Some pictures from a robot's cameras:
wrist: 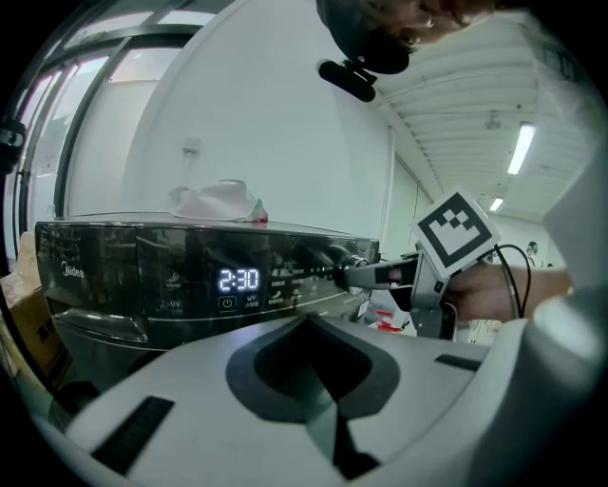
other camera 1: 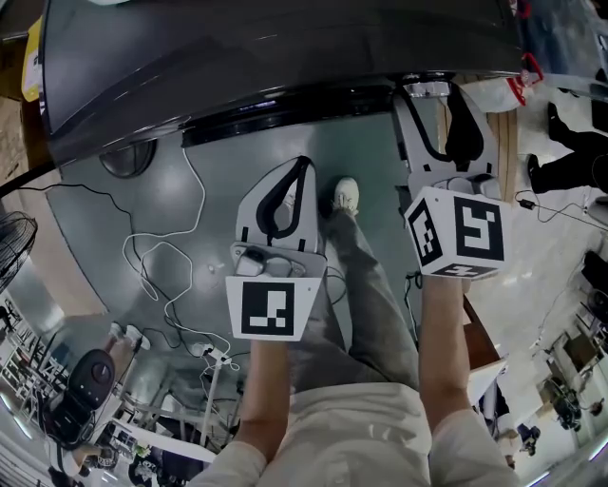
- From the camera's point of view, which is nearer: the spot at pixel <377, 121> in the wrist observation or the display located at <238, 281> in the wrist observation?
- the display located at <238, 281> in the wrist observation
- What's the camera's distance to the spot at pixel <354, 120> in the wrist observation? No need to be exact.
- about 1420 mm
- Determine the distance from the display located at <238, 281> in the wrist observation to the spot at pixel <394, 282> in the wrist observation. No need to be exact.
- about 173 mm
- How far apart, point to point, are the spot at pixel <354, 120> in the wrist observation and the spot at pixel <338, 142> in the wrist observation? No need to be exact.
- about 530 mm
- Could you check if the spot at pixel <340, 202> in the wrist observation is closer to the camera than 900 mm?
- no
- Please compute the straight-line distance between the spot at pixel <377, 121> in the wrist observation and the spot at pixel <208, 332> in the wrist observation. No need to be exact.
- about 2788 mm
